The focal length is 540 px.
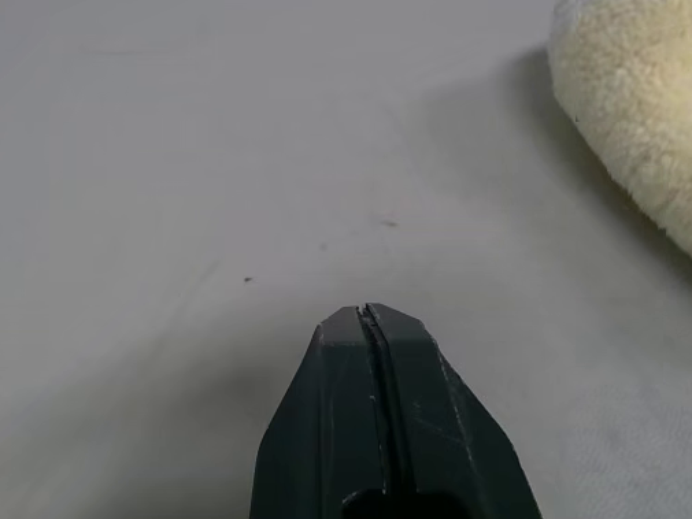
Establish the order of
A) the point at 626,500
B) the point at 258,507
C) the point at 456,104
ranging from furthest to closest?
the point at 456,104
the point at 626,500
the point at 258,507

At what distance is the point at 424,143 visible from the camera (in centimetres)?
17.7

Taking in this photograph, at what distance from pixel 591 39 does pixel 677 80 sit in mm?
24

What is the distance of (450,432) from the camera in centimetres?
6.4

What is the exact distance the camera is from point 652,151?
5.14 inches

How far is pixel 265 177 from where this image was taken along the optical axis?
0.575 ft

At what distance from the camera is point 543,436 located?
0.108m

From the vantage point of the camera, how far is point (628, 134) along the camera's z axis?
136 mm

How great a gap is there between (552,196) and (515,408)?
2.58 inches

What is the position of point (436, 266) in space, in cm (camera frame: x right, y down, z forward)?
(2.3, 0.2, 14.0)

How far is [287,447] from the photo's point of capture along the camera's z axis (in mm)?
64

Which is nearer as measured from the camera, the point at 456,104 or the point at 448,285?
the point at 448,285

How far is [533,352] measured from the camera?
12.0cm

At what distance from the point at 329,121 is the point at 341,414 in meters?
0.145

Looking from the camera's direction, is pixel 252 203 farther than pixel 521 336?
Yes

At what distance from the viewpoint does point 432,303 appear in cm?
13.1

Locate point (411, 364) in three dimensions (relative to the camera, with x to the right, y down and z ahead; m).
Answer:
(0.009, 0.014, 0.073)

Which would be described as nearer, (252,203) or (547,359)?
(547,359)

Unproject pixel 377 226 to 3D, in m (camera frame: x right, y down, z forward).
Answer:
(0.009, -0.009, 0.153)

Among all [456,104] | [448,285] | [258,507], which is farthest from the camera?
[456,104]

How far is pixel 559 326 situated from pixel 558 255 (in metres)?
0.022

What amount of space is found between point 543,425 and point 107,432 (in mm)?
93

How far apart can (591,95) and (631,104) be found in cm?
1.2
